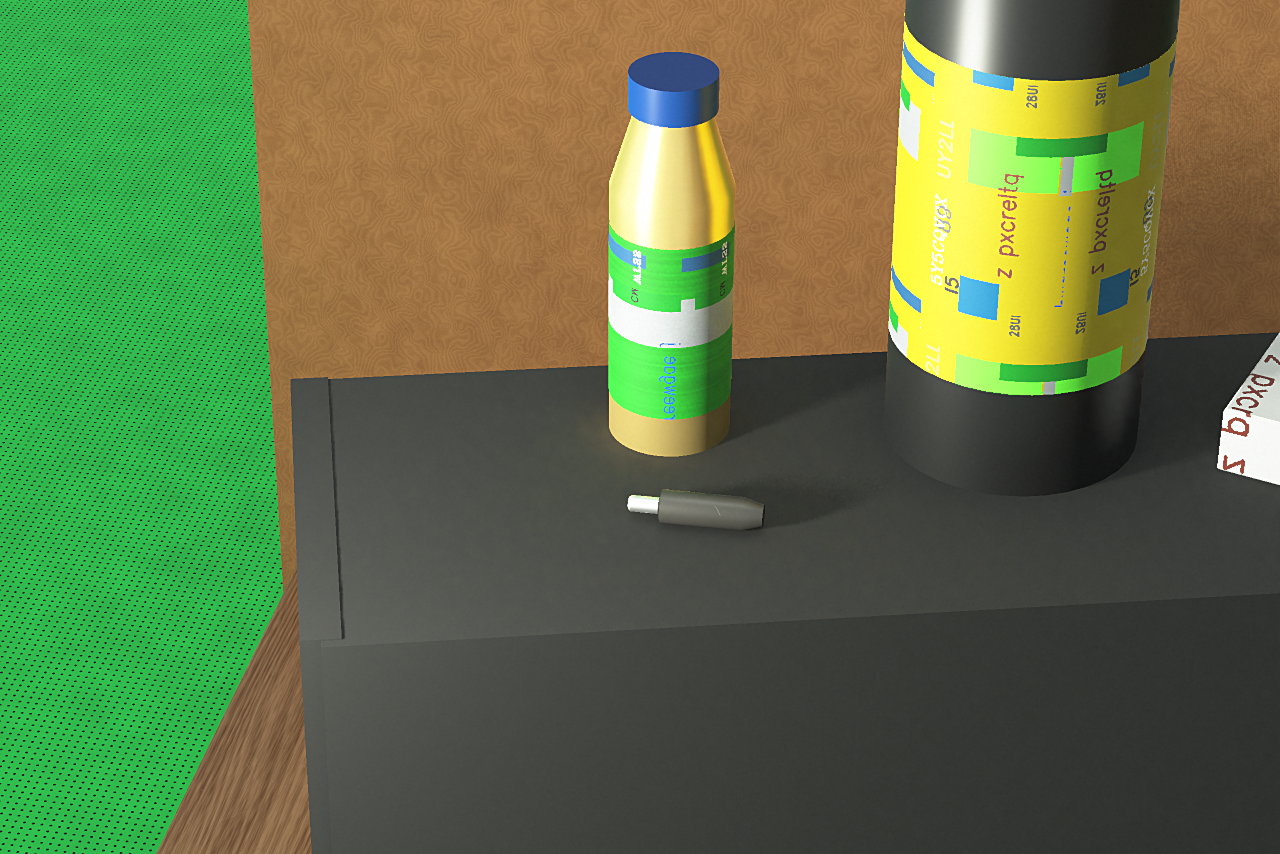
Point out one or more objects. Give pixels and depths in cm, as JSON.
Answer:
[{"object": "bottle", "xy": [671, 262], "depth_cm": 111.2}]

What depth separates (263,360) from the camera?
3839 mm

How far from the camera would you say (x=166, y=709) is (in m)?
3.273

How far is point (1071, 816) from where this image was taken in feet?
3.690

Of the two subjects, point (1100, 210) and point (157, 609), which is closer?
point (1100, 210)

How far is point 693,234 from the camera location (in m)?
1.108

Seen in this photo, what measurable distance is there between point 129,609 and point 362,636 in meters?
2.397

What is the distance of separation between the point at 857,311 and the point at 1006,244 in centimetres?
88.8

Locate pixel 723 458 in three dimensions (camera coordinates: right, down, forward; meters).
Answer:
(0.029, 0.011, 1.152)

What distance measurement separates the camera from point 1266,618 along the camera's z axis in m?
1.090

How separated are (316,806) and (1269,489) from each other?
1.107 ft

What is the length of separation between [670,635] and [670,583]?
0.082 feet

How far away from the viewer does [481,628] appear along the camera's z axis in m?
1.065

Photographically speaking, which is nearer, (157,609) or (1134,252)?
(1134,252)

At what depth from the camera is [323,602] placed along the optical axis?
107.6 centimetres

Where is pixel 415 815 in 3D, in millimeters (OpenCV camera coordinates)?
(-73, 127, 1095)

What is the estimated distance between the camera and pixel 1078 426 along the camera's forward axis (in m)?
1.122

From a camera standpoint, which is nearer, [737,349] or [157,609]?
[737,349]
